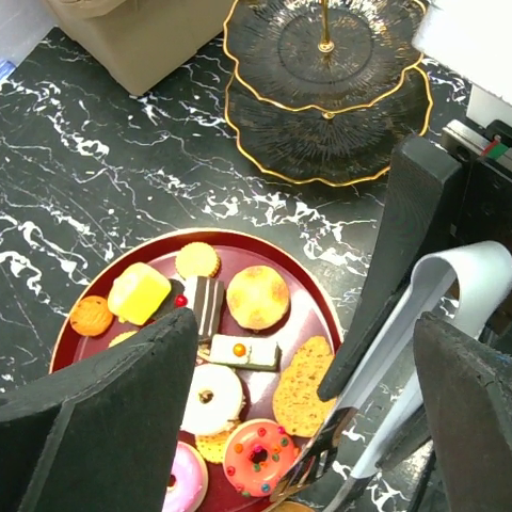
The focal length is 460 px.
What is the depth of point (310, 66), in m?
0.462
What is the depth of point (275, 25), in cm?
46.7
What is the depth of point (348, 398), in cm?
19.9
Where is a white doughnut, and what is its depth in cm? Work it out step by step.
Location: (217, 389)
Edges: (207, 434), (223, 366)
Apparent size = √((223 − 207)² + (434 − 366)²) = 70 px
Real size ≈ 6.3 cm
Depth = focal length × real size / apparent size = 460 × 6.3 / 70 = 41.4 cm
